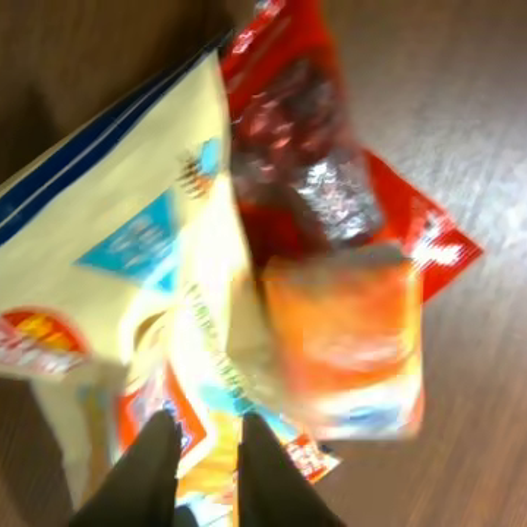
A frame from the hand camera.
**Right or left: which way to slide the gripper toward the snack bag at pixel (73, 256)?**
left

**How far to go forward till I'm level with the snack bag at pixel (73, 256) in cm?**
4.6

